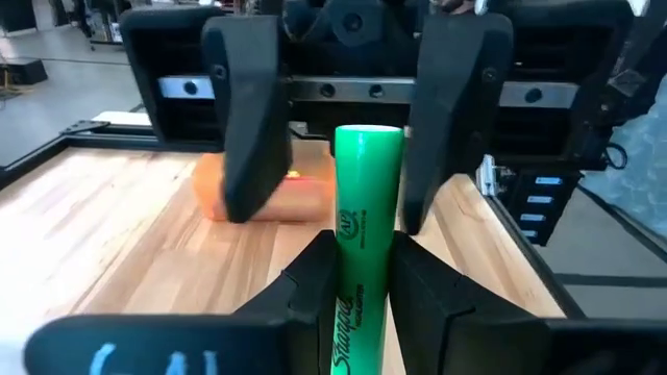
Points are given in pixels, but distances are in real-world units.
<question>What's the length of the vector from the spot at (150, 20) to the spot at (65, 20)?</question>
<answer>Roughly 667.8 cm.</answer>
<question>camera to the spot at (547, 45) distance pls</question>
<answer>Roughly 12.8 cm.</answer>
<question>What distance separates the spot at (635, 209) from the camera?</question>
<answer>Roughly 220.9 cm.</answer>
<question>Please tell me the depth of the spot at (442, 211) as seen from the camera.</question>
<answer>Roughly 50.4 cm.</answer>
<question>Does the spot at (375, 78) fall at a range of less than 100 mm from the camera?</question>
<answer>No.</answer>
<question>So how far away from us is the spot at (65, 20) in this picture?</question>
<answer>Roughly 493.9 cm.</answer>
